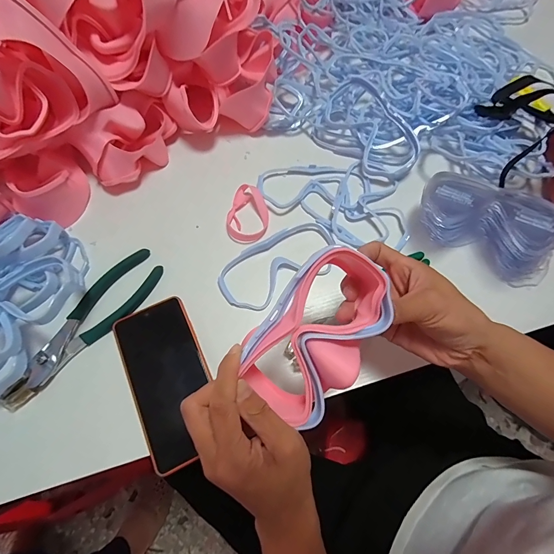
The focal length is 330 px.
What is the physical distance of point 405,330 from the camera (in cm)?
27.5

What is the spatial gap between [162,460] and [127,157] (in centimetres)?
35.0

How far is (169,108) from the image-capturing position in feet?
1.488

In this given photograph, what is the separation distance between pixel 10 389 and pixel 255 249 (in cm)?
29.2

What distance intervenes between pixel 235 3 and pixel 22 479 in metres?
0.661

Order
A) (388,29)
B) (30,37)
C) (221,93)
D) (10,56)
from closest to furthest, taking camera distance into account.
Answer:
1. (30,37)
2. (10,56)
3. (221,93)
4. (388,29)

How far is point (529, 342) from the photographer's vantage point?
28.0 centimetres

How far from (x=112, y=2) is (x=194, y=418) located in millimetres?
450

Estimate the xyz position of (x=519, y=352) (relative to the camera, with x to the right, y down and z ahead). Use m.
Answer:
(0.198, 0.061, 0.267)

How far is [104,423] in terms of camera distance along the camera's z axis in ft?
1.157

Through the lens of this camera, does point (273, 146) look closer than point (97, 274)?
No

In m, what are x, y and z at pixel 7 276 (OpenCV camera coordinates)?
(-0.285, 0.000, 0.346)

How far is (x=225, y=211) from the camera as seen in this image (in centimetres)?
42.8

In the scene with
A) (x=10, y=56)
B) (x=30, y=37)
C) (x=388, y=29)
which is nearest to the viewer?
(x=30, y=37)

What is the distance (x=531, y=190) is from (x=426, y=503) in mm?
414

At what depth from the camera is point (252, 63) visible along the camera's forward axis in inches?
18.19

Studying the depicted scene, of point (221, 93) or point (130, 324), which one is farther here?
point (221, 93)

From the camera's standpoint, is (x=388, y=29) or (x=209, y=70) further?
(x=388, y=29)

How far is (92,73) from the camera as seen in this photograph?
37.0cm

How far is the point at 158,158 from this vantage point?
45.0 cm

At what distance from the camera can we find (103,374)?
393mm

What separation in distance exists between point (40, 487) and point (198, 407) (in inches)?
7.98

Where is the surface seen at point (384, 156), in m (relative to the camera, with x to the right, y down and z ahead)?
(0.151, -0.170, 0.461)
